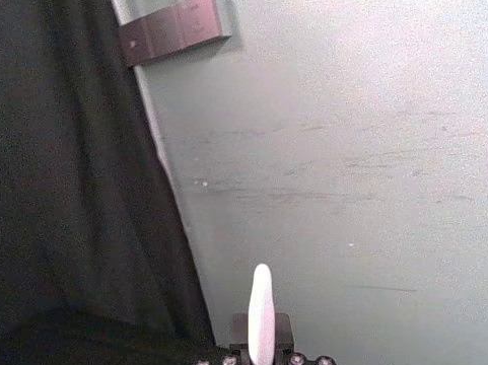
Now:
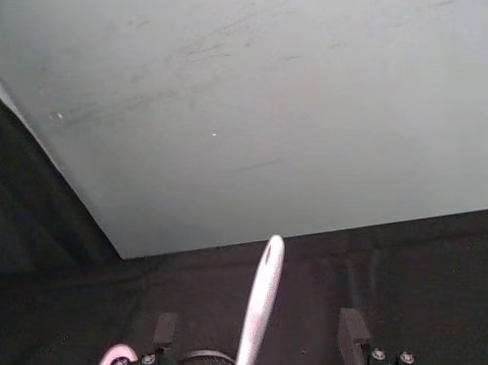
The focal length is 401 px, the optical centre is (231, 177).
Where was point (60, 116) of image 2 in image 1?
[205, 184]
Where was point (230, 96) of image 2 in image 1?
[381, 215]
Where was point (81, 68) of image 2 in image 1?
[241, 149]
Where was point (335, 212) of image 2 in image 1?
[461, 363]
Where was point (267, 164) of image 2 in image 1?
[398, 290]
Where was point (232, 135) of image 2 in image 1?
[370, 251]
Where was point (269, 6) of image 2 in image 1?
[450, 145]
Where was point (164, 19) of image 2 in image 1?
[337, 130]
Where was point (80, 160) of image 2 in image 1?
[208, 227]
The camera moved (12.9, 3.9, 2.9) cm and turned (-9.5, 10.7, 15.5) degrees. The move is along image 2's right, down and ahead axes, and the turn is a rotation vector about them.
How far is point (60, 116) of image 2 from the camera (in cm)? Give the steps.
Same point in image 1: (205, 184)
Lens distortion: small
With the camera's turn undone = (205, 184) rotated by (9.5, -10.7, -15.5) degrees = (122, 134)
Disparity in x = 122 - 60 = 62 px
Pixels from centre = 122 - 231 = -109 px
Depth = (focal length * move right - pixels from centre * move ahead) / disparity = (401 * 12.9 - (-109) * 2.9) / 62 = (5172.9 - (-316.1)) / 62 = 5489 / 62 = 88.5 cm
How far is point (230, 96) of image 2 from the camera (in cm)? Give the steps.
Same point in image 1: (381, 215)
Lens distortion: small
With the camera's turn undone = (381, 215) rotated by (9.5, -10.7, -15.5) degrees = (297, 119)
Disparity in x = 297 - 230 = 67 px
Pixels from centre = 297 - 231 = 66 px
Depth = (focal length * move right - pixels from centre * move ahead) / disparity = (401 * 12.9 - 66 * 2.9) / 67 = (5172.9 - 191.4) / 67 = 4981.5 / 67 = 74.4 cm
